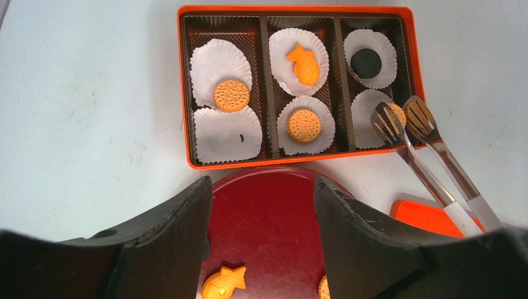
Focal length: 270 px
Question: Would a left-to-right scan of this photo reach the round tan cookie located at (230, 96) before the dark cookie located at (366, 63)?
Answer: yes

Question: If columns are counted from the image's right edge, is the dark cookie located at (366, 63)'s column number minus the round tan cookie located at (230, 96)'s negative or positive?
Answer: negative

